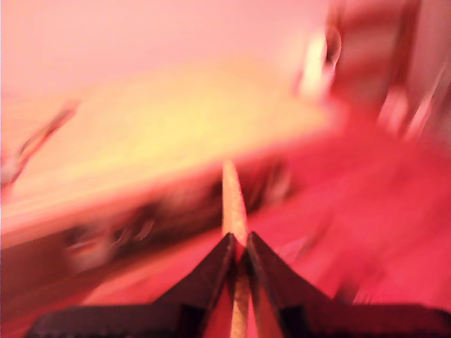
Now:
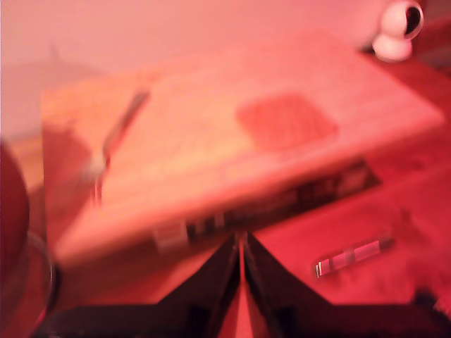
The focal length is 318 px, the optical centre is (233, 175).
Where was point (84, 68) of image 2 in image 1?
[15, 92]
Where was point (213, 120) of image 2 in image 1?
[138, 127]
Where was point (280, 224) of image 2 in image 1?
[212, 229]
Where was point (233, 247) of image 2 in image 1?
on the gripper
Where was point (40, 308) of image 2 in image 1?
out of view
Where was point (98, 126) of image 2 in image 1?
[18, 135]
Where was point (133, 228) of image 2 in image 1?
[41, 220]
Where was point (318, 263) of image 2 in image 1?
hidden
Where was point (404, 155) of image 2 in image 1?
[327, 164]
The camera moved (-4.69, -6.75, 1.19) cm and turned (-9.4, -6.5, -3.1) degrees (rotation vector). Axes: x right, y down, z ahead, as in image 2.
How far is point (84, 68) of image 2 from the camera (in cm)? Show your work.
Match in image 1: (15, 92)
Lens distortion: small
With the camera's turn undone = (15, 92) rotated by (9.4, 6.5, 3.1) degrees = (60, 30)
Parallax in y = 30 − 68 = -38 px
Pixels from centre = 30 − 175 = -145 px
Depth = (focal length × move down − pixels from centre × move ahead) / parallax = (318 × (-6.75) − (-145) × 1.19) / (-38) = (-2146.5 − (-172.55)) / (-38) = -1973.95 / (-38) = 51.9 cm
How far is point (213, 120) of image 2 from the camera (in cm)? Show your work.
Match in image 1: (138, 127)
Lens distortion: small
With the camera's turn undone = (138, 127) rotated by (9.4, 6.5, 3.1) degrees = (177, 70)
Parallax in y = 70 − 120 = -50 px
Pixels from centre = 70 − 175 = -105 px
Depth = (focal length × move down − pixels from centre × move ahead) / parallax = (318 × (-6.75) − (-105) × 1.19) / (-50) = (-2146.5 − (-124.95)) / (-50) = -2021.55 / (-50) = 40.4 cm
